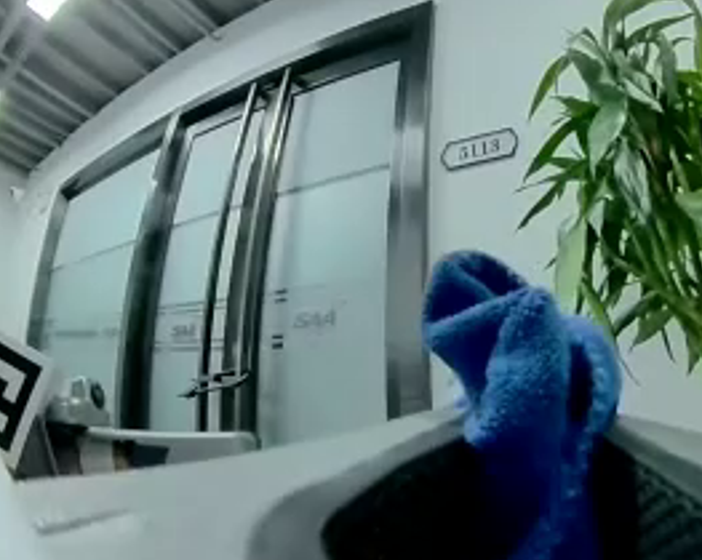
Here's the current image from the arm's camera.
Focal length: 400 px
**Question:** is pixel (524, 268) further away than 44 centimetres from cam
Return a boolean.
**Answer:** true

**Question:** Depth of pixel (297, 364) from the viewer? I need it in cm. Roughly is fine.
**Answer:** 156 centimetres

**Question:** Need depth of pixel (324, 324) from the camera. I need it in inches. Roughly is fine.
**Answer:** 60 inches

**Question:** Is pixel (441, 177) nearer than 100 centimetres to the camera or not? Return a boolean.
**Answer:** false

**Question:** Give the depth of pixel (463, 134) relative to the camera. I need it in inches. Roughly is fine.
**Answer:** 49 inches

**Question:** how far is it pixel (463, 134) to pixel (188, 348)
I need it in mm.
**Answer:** 1526 millimetres

